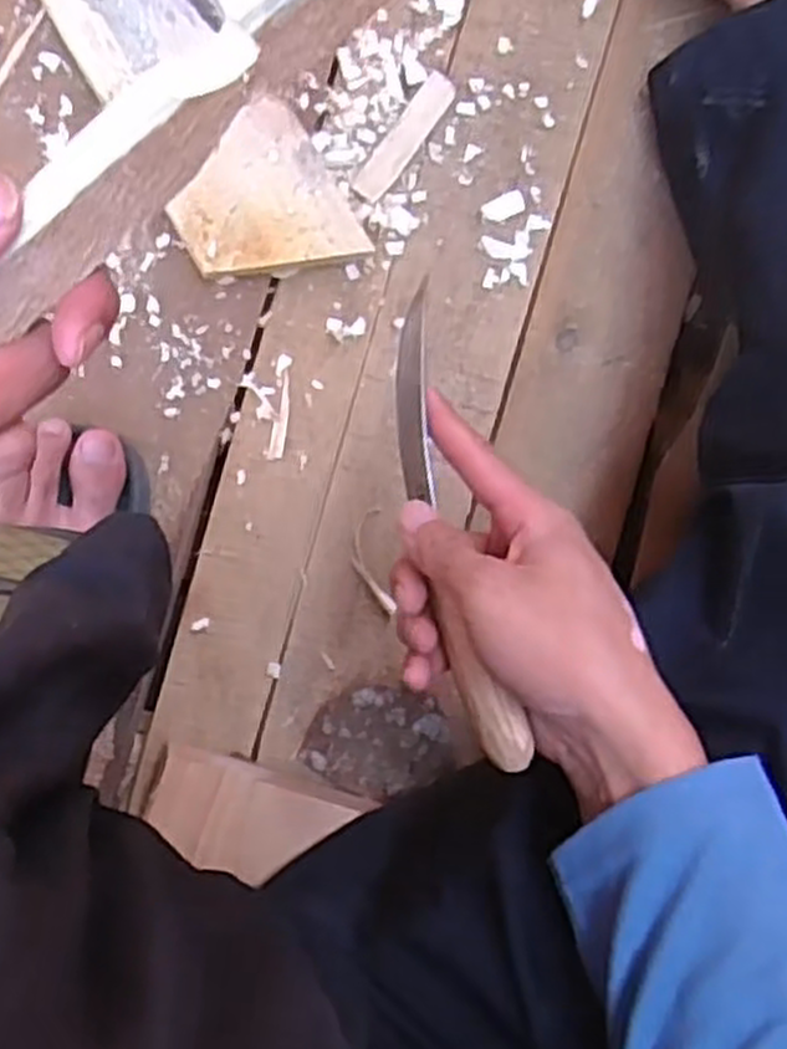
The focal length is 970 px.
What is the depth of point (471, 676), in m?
0.409
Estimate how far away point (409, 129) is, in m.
0.550
